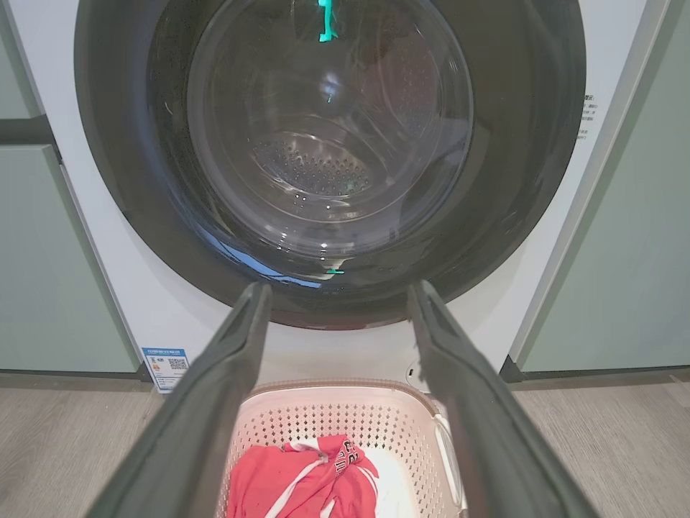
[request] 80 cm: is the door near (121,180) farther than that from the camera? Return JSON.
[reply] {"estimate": false}
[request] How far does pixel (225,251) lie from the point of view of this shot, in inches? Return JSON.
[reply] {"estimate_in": 17.1}
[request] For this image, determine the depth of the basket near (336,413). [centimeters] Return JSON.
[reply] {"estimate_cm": 54.9}
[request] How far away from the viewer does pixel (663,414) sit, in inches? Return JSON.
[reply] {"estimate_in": 26.2}
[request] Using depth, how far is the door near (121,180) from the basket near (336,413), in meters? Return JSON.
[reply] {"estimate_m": 0.428}
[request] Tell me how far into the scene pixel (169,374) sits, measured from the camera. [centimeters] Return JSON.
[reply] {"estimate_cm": 61.0}
